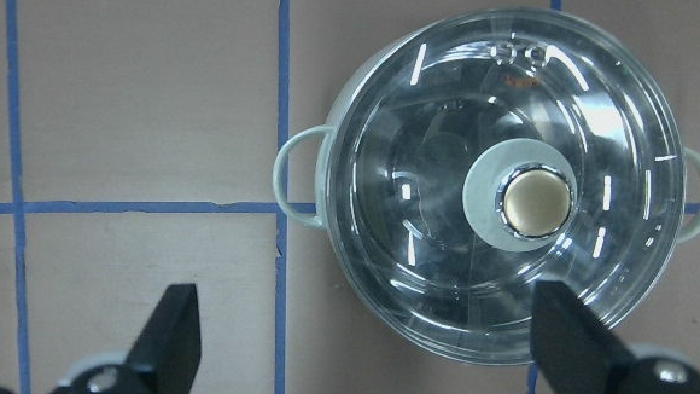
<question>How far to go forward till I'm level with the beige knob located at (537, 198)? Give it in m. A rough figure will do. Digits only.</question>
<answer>0.16</answer>
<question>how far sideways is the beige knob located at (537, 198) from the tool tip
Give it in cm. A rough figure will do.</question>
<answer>10 right</answer>
